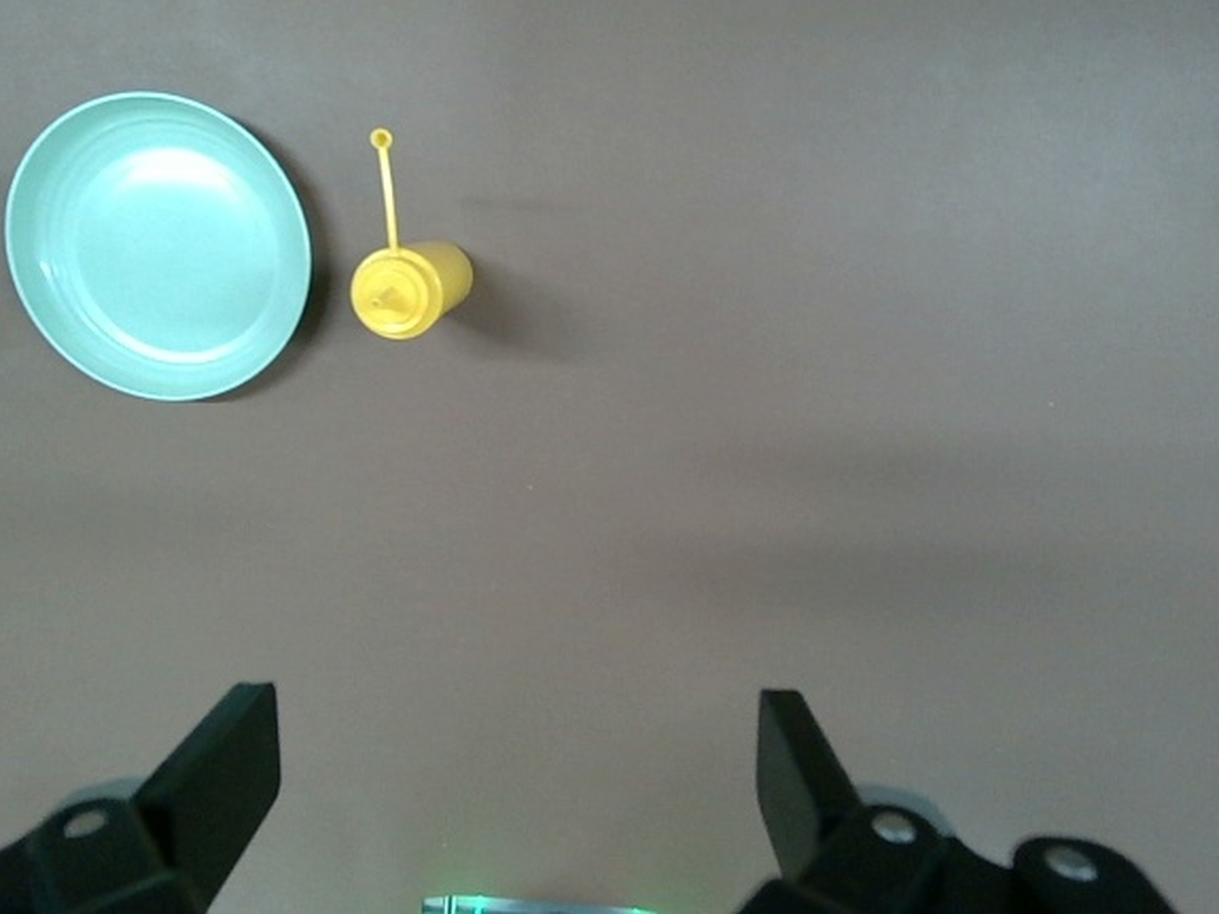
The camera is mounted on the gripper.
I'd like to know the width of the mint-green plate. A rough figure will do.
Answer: 20 cm
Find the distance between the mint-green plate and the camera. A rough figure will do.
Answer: 55 cm
